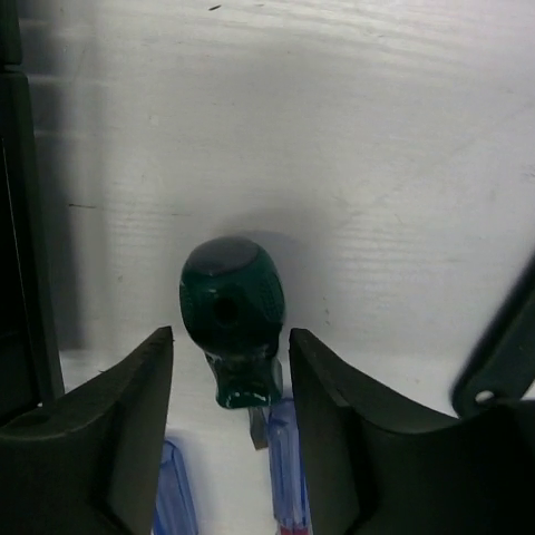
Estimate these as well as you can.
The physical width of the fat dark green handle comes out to 3.1 cm.
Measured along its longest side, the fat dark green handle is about 5.8 cm.
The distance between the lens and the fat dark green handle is 12.8 cm.
